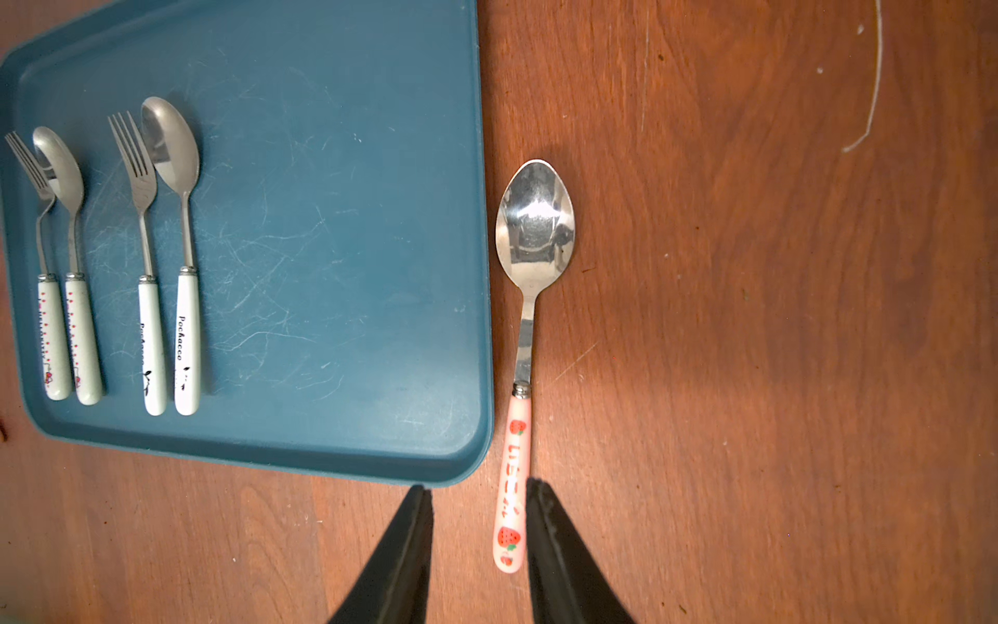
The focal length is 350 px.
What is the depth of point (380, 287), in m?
0.181
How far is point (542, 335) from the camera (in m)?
0.162
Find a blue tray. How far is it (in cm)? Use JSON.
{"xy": [327, 98], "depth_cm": 18.4}
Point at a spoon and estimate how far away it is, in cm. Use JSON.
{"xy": [535, 222], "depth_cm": 14.5}
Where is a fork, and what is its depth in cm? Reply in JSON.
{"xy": [130, 141], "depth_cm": 22.3}
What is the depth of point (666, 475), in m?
0.150
